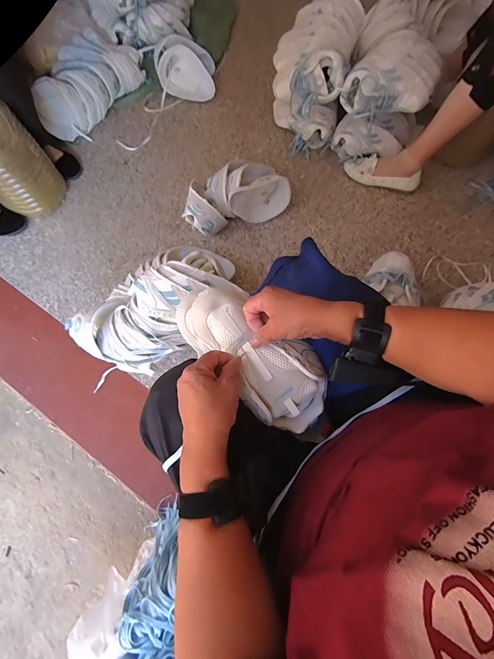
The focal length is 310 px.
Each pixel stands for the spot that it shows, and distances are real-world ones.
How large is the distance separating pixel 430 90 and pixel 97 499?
1413 millimetres

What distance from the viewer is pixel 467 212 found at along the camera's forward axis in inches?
38.21

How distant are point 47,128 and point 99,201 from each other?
1.156ft

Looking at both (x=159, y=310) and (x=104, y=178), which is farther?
(x=104, y=178)

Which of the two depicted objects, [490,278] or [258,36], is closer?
[490,278]

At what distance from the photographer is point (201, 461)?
0.294 metres

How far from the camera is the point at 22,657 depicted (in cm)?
73.7

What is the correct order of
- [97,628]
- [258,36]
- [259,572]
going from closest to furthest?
[259,572] < [97,628] < [258,36]

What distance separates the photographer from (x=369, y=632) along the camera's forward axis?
185 millimetres

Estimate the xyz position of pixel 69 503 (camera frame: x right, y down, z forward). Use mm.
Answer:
(-454, 446, 784)

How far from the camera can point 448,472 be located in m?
0.233

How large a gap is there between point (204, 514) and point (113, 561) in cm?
68.5

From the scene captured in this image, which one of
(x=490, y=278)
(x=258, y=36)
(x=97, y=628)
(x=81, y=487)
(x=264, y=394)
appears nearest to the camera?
(x=264, y=394)

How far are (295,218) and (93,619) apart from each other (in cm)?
111.9

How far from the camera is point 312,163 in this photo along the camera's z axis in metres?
1.053

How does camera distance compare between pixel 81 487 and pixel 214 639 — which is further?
pixel 81 487

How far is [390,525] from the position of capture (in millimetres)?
230

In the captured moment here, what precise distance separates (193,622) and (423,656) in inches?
6.80

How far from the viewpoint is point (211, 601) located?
0.817 feet

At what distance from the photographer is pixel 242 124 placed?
1124mm

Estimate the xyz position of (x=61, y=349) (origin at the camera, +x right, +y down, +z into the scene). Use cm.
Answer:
(-53.6, 5.7, 88.1)

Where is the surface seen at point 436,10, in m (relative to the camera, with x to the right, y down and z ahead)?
(0.669, -1.126, 1.079)

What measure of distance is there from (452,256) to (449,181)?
28.3 cm
